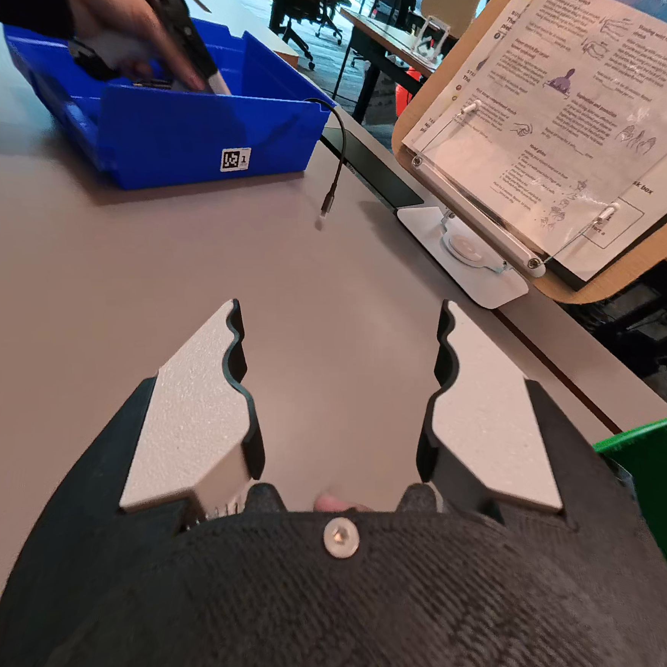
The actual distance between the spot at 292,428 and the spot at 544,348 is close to 0.387m.
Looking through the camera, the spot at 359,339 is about 0.321m away.
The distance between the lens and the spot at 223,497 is 0.070m.
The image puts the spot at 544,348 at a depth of 0.431m.
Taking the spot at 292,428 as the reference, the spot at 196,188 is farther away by 0.125m.
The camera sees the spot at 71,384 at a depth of 0.211m.
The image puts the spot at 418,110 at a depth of 0.394m.
